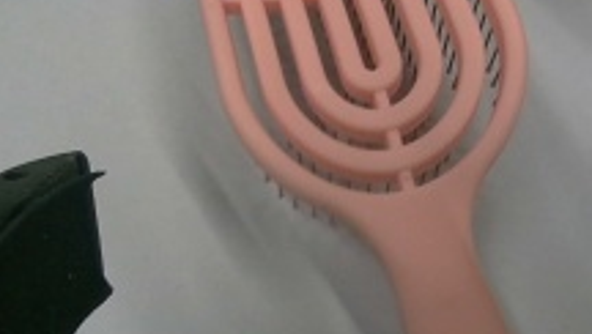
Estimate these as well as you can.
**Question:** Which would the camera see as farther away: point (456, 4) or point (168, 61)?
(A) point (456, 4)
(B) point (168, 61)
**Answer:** B

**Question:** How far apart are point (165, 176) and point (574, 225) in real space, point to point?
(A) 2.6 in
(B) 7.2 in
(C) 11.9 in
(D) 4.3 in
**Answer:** D

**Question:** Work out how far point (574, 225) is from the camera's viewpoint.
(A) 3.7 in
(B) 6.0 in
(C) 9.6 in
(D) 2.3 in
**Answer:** B

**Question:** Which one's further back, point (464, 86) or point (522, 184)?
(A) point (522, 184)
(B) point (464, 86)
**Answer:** A

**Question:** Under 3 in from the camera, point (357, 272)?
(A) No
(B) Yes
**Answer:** A

